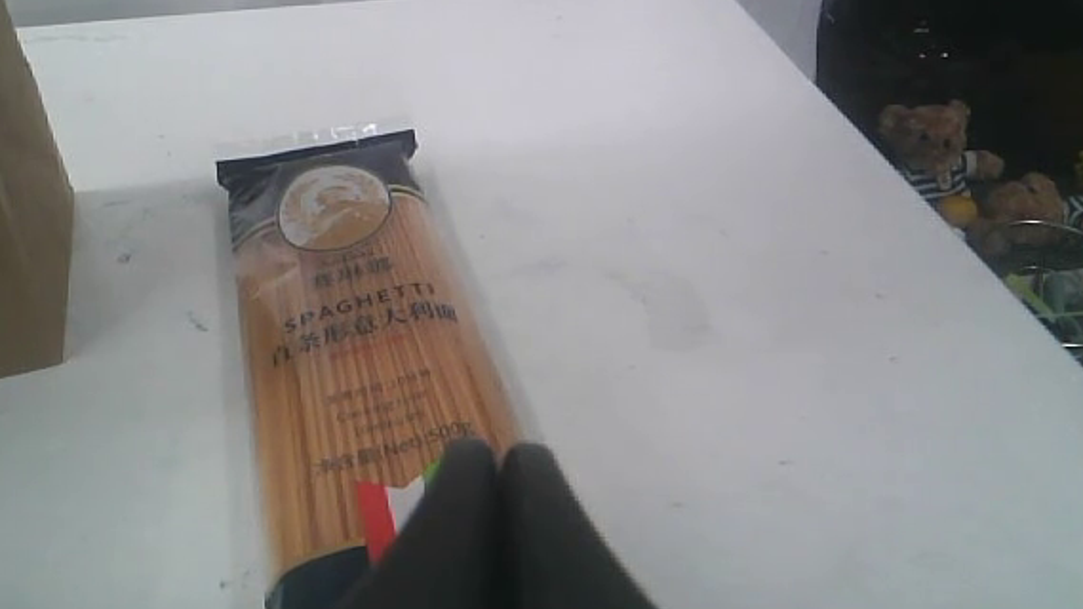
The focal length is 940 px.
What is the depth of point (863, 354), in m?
0.37
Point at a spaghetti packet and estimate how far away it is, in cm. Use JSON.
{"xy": [370, 368], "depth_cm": 33.3}
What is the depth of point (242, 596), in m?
0.29
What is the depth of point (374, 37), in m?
0.65
